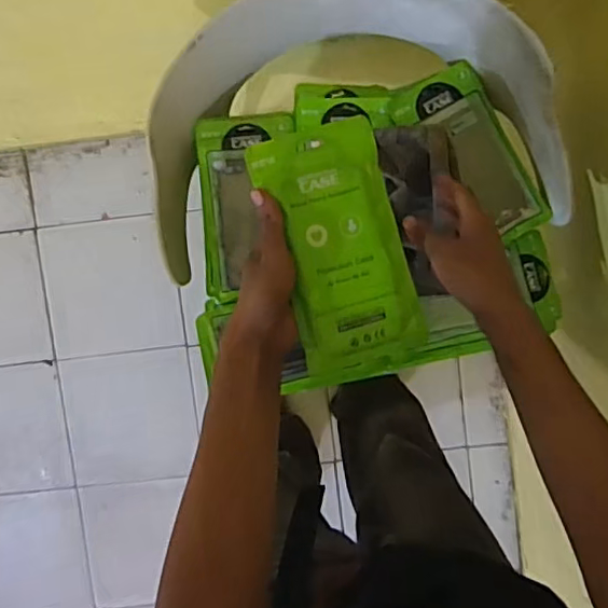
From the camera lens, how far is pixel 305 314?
56.5cm

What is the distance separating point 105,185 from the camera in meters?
1.439

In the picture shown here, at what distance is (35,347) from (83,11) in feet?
2.799

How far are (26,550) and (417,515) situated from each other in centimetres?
113.1

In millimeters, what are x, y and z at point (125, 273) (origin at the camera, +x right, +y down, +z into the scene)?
(-411, -71, 1472)

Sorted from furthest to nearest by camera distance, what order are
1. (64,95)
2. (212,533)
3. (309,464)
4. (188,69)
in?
1. (309,464)
2. (64,95)
3. (188,69)
4. (212,533)

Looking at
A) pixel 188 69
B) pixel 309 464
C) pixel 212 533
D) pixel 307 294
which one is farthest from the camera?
pixel 309 464

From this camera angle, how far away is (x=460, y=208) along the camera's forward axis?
0.596 meters

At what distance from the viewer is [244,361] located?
0.523 m

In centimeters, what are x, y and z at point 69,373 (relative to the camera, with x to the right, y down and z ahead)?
(-53.8, 16.0, 146.7)

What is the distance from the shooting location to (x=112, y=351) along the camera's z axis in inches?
59.84

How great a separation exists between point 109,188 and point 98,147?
0.092 metres

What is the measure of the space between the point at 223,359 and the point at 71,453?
44.16 inches

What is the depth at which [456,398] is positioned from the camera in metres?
1.487

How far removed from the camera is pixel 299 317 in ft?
1.860

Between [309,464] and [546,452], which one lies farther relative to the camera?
[309,464]

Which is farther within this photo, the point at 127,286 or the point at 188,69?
the point at 127,286

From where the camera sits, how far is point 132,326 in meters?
1.494

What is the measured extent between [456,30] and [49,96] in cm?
82.2

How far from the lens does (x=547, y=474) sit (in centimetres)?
49.1

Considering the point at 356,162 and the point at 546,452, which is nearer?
the point at 546,452

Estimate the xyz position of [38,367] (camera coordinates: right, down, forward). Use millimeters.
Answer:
(-606, 144, 1456)

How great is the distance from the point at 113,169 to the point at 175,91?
2.584 ft
